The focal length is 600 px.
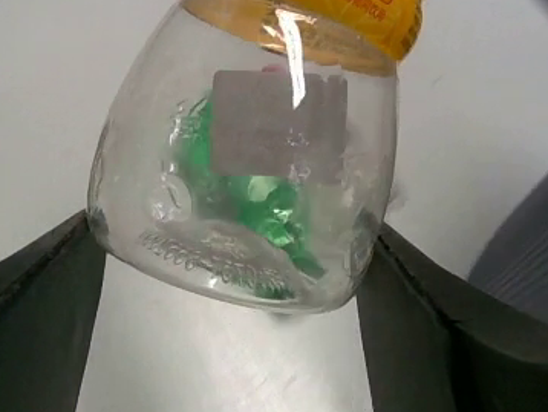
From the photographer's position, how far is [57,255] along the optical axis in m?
0.112

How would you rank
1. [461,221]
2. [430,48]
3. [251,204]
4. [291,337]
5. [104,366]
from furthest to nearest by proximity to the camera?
[430,48]
[461,221]
[291,337]
[104,366]
[251,204]

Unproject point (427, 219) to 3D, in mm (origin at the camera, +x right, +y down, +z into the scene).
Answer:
(120, 10, 475)

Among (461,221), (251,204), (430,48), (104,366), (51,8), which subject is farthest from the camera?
(430,48)

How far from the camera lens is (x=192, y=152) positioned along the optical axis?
11.6 centimetres

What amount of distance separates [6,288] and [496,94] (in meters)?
0.524

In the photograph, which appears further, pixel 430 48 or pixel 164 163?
pixel 430 48

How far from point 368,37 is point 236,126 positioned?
3.4cm

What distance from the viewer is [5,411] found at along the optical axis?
91mm

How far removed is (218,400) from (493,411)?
346 mm

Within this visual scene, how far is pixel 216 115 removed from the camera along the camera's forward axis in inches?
4.59

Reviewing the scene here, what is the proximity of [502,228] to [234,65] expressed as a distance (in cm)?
36.8

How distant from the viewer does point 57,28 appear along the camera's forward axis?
1.652 feet

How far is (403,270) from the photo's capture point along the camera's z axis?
0.109m

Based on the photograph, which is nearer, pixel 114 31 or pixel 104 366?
pixel 104 366

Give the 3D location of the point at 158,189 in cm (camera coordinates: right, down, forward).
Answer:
(-2.2, -0.3, 11.6)

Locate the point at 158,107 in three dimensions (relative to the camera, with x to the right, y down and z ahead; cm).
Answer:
(-2.3, -2.0, 11.9)

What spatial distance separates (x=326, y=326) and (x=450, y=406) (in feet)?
1.143

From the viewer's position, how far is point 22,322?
0.096 meters

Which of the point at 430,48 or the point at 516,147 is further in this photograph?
the point at 430,48

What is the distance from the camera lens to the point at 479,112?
1.744ft

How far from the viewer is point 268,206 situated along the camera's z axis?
0.115m

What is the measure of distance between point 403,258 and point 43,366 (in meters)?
0.068
